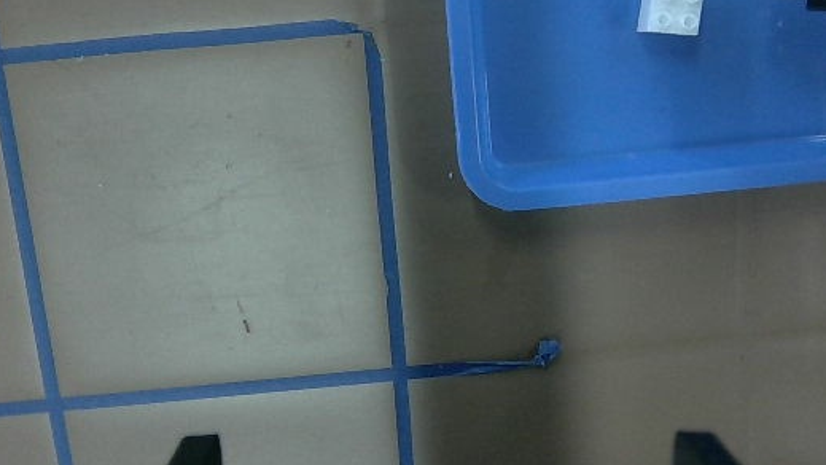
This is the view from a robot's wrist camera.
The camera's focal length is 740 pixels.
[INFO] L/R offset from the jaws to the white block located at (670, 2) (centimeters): 15.9 to the right
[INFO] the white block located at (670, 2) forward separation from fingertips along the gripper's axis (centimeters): 31.0
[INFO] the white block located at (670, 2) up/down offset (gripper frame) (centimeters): 13.3 up
